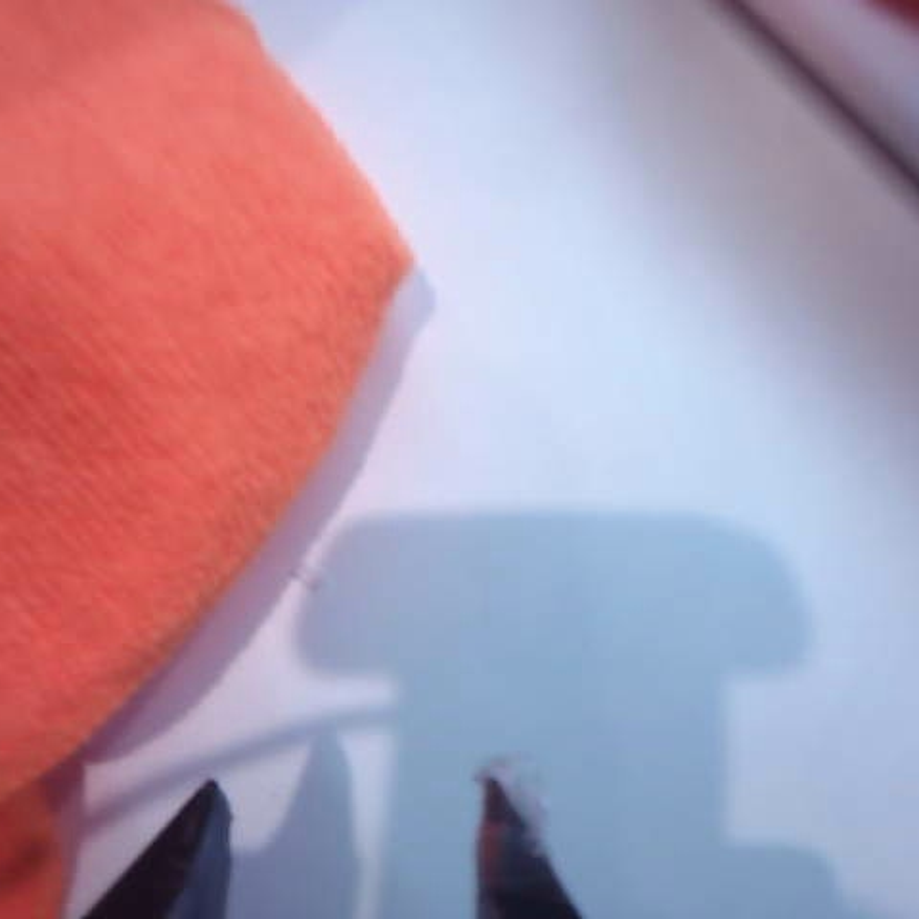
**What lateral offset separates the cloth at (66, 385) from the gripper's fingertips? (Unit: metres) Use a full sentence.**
The sideways correction needed to align the end effector with the cloth at (66, 385) is 0.040 m left.

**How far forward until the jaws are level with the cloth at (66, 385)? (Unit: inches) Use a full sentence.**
The cloth at (66, 385) lies ahead of the gripper tips, along the gripper axis, by 1.5 in.

